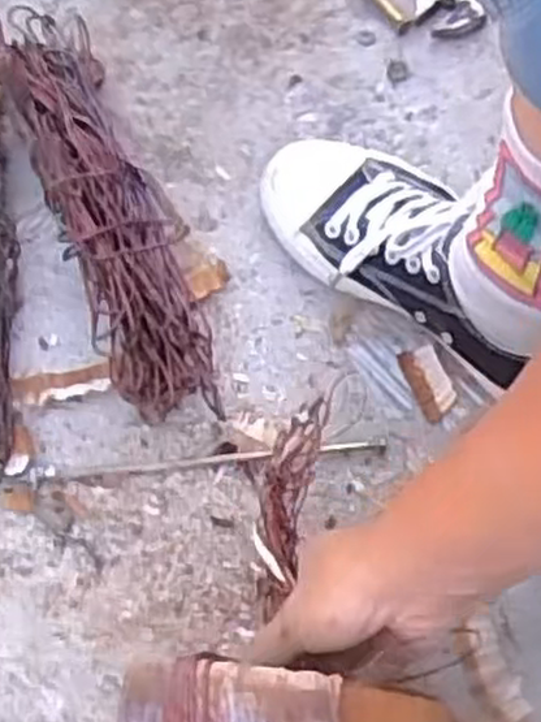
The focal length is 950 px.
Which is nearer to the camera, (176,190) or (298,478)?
(298,478)

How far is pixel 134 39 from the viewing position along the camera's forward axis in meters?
0.716

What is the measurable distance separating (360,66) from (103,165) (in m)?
0.229

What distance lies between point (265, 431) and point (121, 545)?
0.115 meters

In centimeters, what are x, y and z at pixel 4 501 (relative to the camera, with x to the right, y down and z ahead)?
(-16.6, 8.8, 57.9)

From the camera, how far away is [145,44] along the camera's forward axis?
2.349ft

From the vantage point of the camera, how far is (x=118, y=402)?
0.600m

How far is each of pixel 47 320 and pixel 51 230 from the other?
2.55 inches

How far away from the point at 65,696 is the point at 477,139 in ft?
1.524

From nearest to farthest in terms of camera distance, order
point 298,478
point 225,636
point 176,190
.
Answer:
1. point 298,478
2. point 225,636
3. point 176,190

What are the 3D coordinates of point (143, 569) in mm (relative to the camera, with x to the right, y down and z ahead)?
(-77, 127, 566)

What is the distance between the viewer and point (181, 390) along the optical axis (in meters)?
0.591

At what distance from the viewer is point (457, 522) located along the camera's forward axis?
364 mm

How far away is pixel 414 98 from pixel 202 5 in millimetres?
179

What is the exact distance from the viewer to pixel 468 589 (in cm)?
39.0

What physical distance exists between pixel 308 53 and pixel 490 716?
0.475 metres

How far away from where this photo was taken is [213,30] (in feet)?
2.378

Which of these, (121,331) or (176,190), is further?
(176,190)

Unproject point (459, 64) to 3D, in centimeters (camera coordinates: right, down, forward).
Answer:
(13.6, -21.4, 70.5)

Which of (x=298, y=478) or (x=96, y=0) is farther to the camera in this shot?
(x=96, y=0)

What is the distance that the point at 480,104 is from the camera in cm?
69.5

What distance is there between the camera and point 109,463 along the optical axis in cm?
58.6

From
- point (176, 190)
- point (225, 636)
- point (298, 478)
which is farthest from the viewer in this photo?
point (176, 190)
